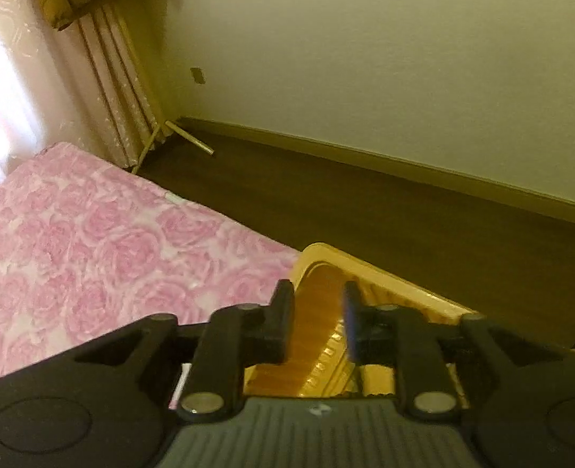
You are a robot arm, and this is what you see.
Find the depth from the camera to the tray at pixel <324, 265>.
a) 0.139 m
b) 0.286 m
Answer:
b)
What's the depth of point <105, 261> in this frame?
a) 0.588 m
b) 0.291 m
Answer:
a)
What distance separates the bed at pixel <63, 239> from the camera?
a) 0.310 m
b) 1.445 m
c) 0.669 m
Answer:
c)
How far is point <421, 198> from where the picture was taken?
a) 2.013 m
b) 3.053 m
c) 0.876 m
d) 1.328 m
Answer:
d)
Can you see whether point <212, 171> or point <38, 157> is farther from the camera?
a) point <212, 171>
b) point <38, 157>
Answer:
a)
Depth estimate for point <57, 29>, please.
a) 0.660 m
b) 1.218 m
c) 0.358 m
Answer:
b)
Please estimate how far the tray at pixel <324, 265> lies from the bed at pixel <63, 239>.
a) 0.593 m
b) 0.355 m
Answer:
a)
